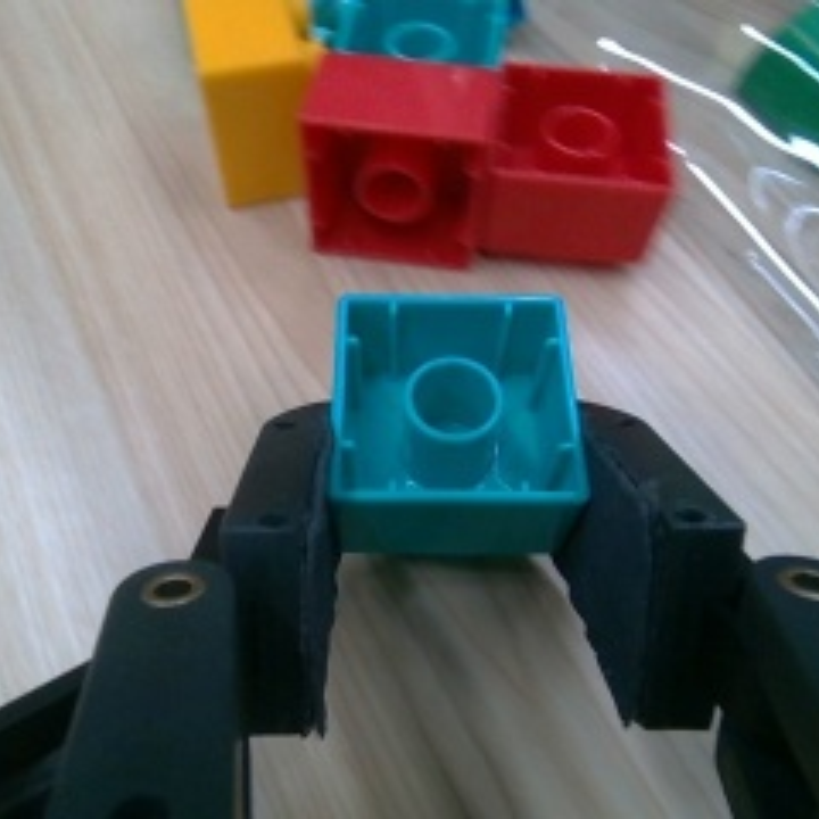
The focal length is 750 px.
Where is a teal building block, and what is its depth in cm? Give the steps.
Location: (455, 469)
Edges: (457, 298), (457, 554)
Size in pixels = 554 − 298 = 256 px
True size ≈ 3.0 cm
Depth = focal length × true size ÷ size in pixels = 750 × 3.0 ÷ 256 = 8.8 cm
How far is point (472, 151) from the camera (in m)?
0.123
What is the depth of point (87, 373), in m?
0.132
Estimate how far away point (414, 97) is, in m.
0.122
